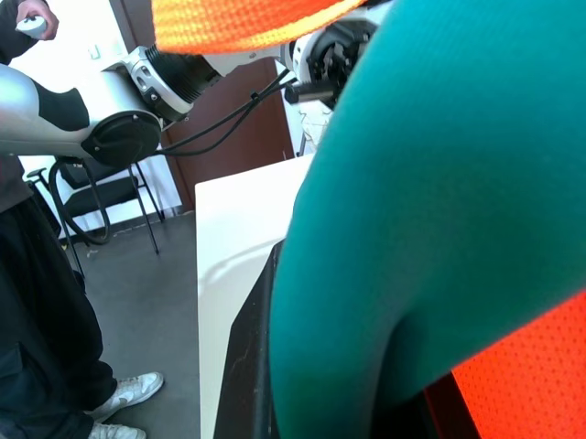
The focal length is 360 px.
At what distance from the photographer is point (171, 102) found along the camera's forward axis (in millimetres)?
336

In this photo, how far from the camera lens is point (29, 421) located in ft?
2.857

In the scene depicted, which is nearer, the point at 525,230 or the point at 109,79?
the point at 525,230

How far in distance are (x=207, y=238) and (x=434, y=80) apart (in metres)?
0.528

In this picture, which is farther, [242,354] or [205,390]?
[205,390]

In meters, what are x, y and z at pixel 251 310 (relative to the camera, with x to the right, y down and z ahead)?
(-0.007, 0.017, 0.069)

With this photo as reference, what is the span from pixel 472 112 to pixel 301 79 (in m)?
0.247

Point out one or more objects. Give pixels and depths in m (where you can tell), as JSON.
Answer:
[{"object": "person", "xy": [37, 303]}, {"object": "teal strap", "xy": [430, 201], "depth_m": 0.046}]

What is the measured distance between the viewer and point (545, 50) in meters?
0.040

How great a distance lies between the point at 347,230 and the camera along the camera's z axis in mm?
46

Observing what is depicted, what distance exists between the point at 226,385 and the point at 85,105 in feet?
1.040

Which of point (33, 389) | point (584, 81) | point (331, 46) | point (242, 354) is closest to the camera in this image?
point (584, 81)

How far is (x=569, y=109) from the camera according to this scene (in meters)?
0.041

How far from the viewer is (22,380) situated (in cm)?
84.9

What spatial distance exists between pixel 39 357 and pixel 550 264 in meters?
1.101

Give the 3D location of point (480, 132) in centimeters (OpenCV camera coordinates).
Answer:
(2.3, -1.0, 4.3)

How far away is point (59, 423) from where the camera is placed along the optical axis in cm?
91.6

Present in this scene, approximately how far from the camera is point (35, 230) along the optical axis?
2.967 ft
